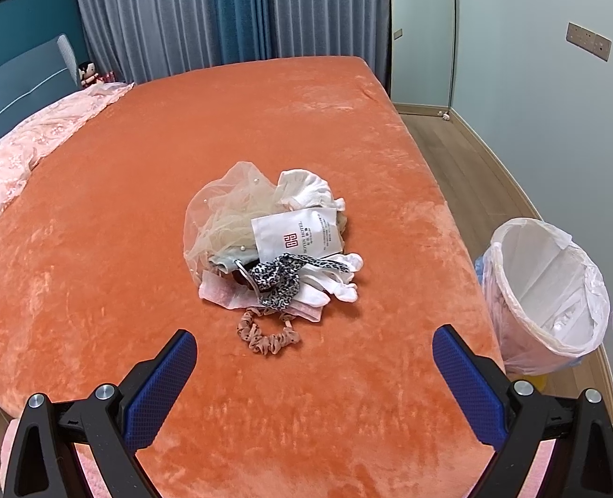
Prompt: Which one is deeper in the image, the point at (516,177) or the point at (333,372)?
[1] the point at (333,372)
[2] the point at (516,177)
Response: [2]

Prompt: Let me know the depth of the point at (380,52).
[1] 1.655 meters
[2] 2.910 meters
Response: [1]

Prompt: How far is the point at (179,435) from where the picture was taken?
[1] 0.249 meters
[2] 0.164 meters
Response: [1]

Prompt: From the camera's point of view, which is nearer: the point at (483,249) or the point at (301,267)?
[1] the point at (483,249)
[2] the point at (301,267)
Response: [2]

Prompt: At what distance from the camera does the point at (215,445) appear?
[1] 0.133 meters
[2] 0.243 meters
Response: [2]

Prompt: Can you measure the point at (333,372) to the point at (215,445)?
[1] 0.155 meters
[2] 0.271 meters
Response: [1]

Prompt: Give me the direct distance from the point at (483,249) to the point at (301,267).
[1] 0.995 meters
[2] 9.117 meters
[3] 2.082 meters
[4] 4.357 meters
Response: [1]

